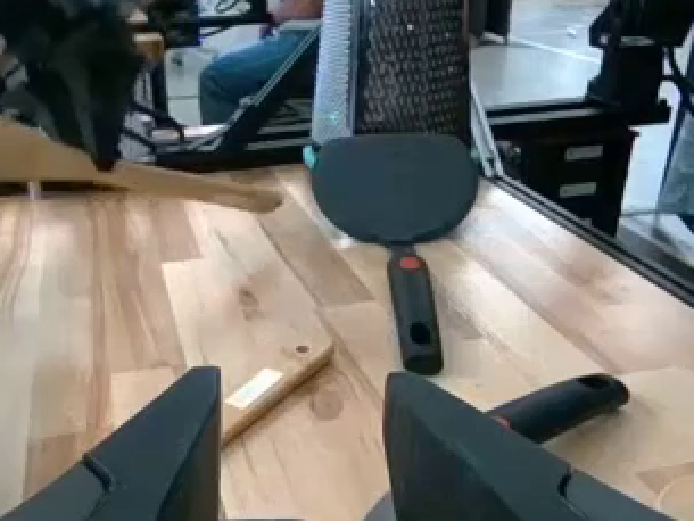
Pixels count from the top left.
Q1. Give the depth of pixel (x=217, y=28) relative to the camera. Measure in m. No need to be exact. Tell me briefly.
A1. Roughly 1.99 m.

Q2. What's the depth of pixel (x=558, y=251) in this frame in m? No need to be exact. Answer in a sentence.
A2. Pixel (x=558, y=251) sits about 0.58 m away.

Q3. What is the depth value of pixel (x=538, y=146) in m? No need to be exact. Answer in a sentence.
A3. It's 0.87 m away.

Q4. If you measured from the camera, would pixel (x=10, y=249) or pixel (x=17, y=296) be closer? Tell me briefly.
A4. pixel (x=17, y=296)

